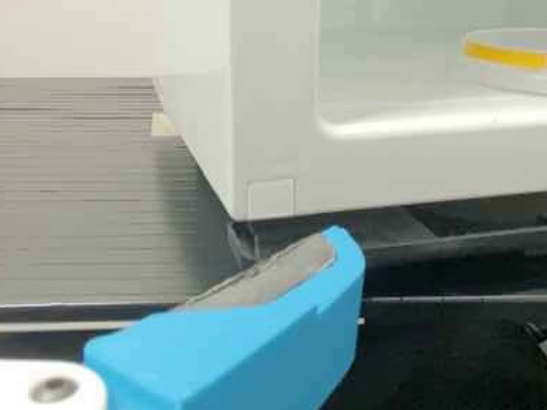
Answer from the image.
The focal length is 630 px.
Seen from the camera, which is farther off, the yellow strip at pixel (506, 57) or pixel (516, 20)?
Between the yellow strip at pixel (506, 57) and pixel (516, 20), the more distant from the lens is pixel (516, 20).

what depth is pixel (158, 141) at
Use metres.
The estimated depth of pixel (158, 141) from the camera is 0.47m.

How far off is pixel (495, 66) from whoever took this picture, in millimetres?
Pixel (495, 66) appears at a camera distance of 294mm.

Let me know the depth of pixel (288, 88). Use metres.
The depth of pixel (288, 88) is 0.22m.

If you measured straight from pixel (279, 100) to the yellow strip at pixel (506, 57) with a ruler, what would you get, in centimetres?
The actual distance between pixel (279, 100) and the yellow strip at pixel (506, 57) is close to 12cm.

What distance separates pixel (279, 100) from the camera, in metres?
Looking through the camera, pixel (279, 100) is about 0.22m away.

